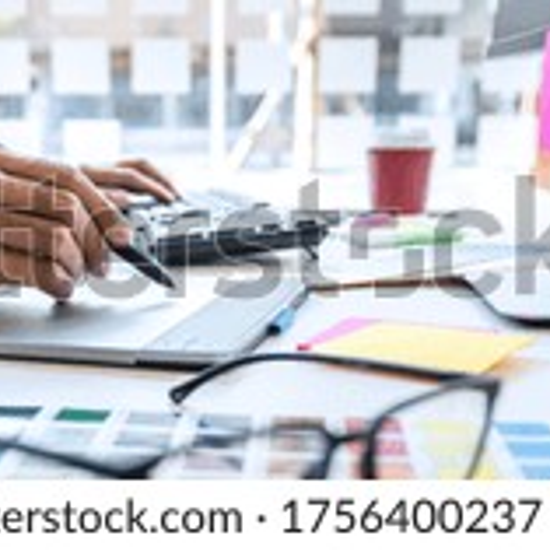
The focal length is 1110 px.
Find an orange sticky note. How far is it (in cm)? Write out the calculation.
Pixel: (418, 345)
Edges: (310, 341), (527, 345)
Span in the image = √((527 − 310)² + (345 − 341)²) = 217 px
Actual span ≈ 10.5 cm
Depth = focal length × actual span ÷ span in the image = 1110 × 10.5 ÷ 217 = 53.7 cm
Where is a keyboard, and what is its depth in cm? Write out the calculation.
Pixel: (222, 229)
Edges: (131, 222), (327, 229)
Span in the image = √((327 − 131)² + (229 − 222)²) = 196 px
Actual span ≈ 14.7 cm
Depth = focal length × actual span ÷ span in the image = 1110 × 14.7 ÷ 196 = 83.2 cm
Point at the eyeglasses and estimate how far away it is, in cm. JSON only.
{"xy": [282, 446], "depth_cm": 41.4}
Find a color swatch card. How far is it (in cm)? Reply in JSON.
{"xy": [61, 429], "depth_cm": 43.4}
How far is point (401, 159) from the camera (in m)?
1.09
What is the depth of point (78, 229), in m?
0.62
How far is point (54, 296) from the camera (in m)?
0.64
